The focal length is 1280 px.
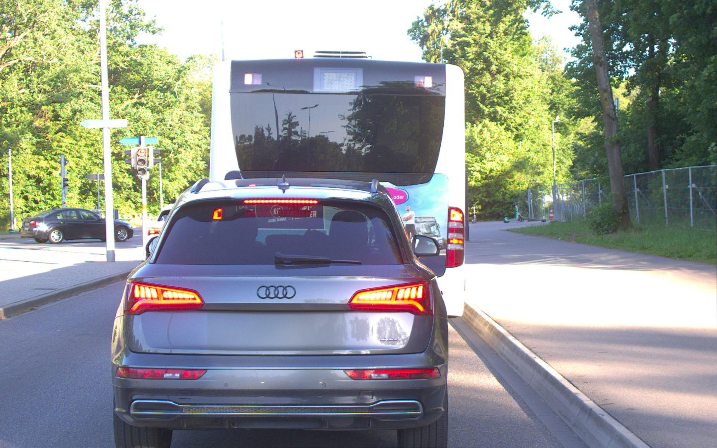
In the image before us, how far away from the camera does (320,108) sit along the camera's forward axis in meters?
12.3

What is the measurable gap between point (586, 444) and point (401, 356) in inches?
80.1

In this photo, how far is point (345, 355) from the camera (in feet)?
21.6

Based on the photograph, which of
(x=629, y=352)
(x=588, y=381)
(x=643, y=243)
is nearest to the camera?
(x=588, y=381)

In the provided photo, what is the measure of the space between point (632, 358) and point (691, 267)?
499 inches

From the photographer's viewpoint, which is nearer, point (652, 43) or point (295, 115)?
point (295, 115)

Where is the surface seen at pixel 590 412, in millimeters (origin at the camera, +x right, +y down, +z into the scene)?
(1542, 1263, 8410)

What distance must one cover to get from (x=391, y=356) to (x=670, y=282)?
13660 millimetres

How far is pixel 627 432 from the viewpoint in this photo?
298 inches

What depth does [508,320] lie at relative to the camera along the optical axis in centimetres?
1441

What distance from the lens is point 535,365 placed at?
11007mm

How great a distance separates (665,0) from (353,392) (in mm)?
37188

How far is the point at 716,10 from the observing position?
3829 cm

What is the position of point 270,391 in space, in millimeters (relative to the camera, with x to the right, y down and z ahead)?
(-432, 862, 6472)

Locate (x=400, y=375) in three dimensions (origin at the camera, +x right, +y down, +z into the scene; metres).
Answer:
(0.23, 0.80, 6.58)

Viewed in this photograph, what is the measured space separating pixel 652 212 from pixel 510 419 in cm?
3614

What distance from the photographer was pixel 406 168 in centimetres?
1230

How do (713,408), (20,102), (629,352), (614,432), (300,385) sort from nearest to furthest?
(300,385) → (614,432) → (713,408) → (629,352) → (20,102)

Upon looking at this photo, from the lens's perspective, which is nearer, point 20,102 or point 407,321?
point 407,321

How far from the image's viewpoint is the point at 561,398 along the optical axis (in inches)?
376

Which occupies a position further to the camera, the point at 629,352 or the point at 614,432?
the point at 629,352

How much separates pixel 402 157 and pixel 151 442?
582cm

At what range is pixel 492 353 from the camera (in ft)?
41.6
